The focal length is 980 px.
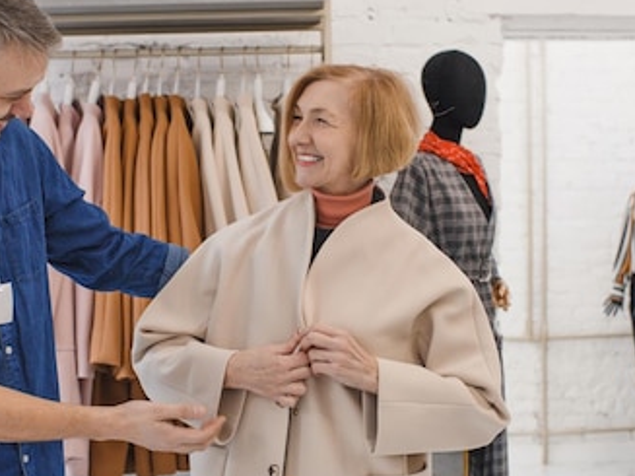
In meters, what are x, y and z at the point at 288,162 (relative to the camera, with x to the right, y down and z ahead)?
(-0.06, -0.15, 1.94)

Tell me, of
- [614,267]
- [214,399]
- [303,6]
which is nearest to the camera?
[214,399]

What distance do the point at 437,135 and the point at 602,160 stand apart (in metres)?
3.42

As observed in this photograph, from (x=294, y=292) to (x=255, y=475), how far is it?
1.09ft

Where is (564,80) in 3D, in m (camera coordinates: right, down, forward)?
(1.45, -0.92, 5.89)

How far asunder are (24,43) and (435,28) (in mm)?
1860

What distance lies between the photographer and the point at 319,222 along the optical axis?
1.86 m

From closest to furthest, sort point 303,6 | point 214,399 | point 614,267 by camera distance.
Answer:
1. point 214,399
2. point 303,6
3. point 614,267

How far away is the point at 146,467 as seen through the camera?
2.85m

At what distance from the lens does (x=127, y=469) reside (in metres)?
2.88

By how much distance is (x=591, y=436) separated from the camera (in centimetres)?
594

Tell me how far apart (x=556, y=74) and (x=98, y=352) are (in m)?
3.98

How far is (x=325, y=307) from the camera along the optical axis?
1.76 metres

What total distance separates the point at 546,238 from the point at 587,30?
2651 mm

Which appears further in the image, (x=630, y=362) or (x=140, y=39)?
(x=630, y=362)

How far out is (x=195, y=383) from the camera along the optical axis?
1.73 meters

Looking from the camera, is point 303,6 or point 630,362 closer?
point 303,6

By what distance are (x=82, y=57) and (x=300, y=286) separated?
1.60m

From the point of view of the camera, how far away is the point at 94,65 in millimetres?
3151

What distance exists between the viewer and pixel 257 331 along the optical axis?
1.78 m

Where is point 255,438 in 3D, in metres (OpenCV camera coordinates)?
(-0.11, 0.36, 1.74)

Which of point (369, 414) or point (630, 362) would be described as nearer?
point (369, 414)

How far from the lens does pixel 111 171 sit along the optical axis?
2.79 metres
